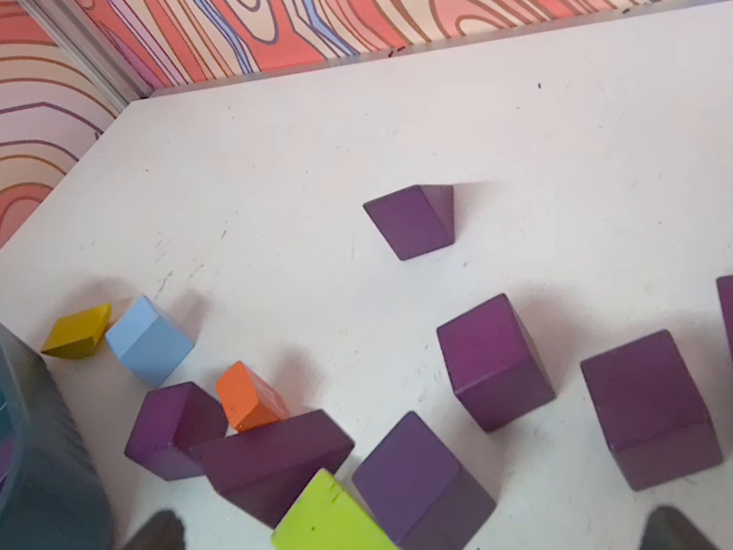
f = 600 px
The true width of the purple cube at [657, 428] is 3 cm.
